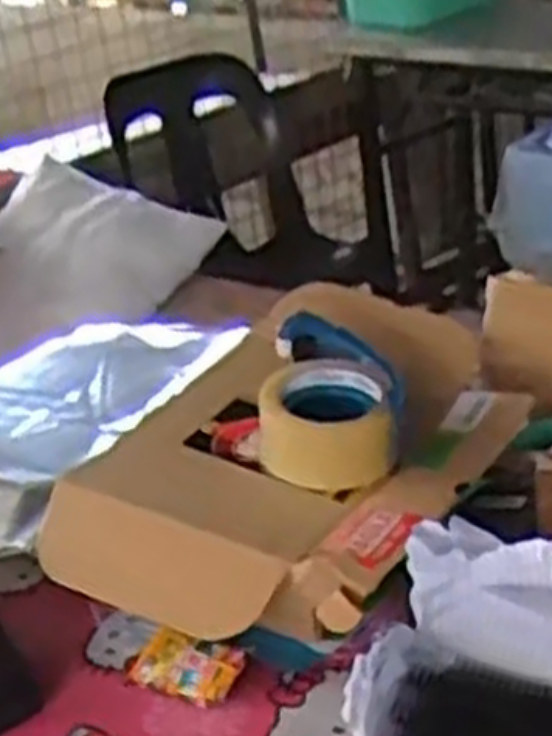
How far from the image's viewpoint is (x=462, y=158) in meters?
2.86

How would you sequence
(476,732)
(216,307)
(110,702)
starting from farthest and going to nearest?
1. (216,307)
2. (110,702)
3. (476,732)

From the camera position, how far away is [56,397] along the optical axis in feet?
3.61

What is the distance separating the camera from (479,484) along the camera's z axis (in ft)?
2.96

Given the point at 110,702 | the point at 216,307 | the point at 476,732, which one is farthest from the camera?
the point at 216,307

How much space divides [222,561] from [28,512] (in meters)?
0.17

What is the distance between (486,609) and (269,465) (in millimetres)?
221

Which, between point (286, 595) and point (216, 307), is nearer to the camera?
point (286, 595)

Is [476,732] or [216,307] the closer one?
[476,732]

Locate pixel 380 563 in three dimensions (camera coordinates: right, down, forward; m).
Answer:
(0.066, 0.123, 0.768)

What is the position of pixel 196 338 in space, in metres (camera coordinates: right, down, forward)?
(-0.074, -0.025, 1.171)

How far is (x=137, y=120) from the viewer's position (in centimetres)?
241.6

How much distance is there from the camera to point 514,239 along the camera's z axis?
2.55 m

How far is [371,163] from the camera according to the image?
9.466 ft

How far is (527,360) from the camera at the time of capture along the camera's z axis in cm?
103.9

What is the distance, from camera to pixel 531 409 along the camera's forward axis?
0.97 m

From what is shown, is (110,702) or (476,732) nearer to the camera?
(476,732)

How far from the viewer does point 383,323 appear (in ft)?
3.38

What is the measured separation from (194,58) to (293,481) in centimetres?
169.7

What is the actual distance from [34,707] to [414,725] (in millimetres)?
255

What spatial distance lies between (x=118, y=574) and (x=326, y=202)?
7.205 ft

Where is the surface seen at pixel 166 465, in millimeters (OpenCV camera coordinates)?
(-80, 72, 900)

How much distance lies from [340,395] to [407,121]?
6.255ft
